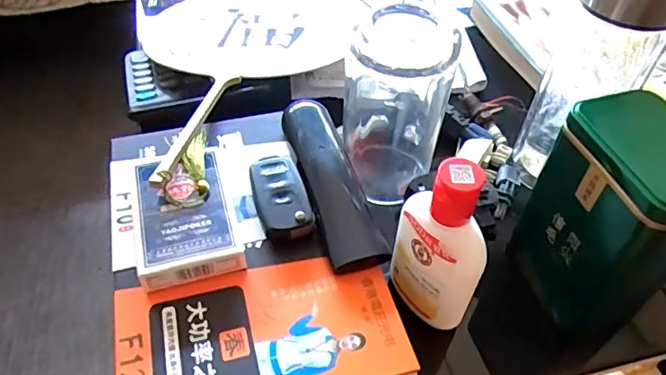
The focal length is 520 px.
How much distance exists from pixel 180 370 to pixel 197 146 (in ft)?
0.47

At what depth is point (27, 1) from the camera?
0.97 m

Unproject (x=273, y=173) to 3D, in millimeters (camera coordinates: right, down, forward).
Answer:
(-40, -9, 345)

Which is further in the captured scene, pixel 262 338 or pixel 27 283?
pixel 27 283

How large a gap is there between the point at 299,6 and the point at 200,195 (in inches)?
12.78

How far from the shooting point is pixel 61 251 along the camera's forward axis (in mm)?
823

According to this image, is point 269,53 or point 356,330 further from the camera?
point 269,53

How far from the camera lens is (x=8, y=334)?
78.1cm

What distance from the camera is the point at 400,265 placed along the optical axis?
33.9 cm

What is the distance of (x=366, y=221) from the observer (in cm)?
32.5

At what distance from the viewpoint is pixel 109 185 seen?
0.35 m

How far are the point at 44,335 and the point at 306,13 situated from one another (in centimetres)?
59.9

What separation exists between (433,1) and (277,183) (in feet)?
1.24

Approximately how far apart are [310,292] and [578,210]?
0.17 m

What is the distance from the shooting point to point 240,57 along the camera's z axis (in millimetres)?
465

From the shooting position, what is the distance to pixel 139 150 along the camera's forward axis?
375 millimetres

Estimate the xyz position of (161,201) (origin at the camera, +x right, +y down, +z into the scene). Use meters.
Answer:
(-0.106, 0.009, 0.322)

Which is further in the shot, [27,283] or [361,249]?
[27,283]

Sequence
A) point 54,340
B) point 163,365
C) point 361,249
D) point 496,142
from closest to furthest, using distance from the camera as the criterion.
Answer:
point 163,365, point 361,249, point 496,142, point 54,340

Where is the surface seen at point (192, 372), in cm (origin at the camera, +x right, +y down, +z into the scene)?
(-7.4, 9.7, 27.3)

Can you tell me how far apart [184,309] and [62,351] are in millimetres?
560

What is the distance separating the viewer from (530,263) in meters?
0.36

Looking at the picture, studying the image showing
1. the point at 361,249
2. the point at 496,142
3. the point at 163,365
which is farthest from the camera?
the point at 496,142
